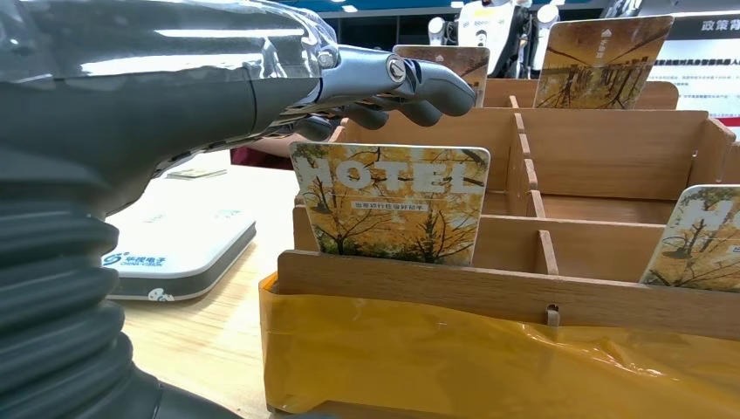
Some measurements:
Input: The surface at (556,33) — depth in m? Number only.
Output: 0.166
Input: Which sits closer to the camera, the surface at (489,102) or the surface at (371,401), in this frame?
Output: surface at (371,401)
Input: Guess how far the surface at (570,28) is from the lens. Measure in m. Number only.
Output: 0.163
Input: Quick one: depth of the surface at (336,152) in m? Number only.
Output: 0.091
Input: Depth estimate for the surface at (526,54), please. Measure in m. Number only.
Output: 1.399
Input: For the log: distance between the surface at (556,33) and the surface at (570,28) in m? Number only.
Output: 0.006
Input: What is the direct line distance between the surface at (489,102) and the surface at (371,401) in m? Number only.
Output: 0.169
